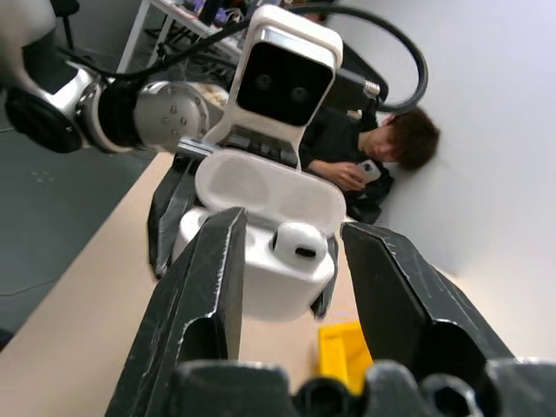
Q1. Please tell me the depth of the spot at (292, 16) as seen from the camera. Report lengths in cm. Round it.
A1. 15 cm from the camera.

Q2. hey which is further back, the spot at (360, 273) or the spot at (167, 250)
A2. It's the spot at (167, 250).

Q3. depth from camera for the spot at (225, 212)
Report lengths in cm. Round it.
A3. Somewhere near 11 cm.

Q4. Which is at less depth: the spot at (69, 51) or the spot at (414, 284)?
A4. The spot at (414, 284) is in front.

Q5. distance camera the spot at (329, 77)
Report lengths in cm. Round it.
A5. It's roughly 15 cm from the lens.

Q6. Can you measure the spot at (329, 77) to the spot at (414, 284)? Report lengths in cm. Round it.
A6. I'd say 11 cm.

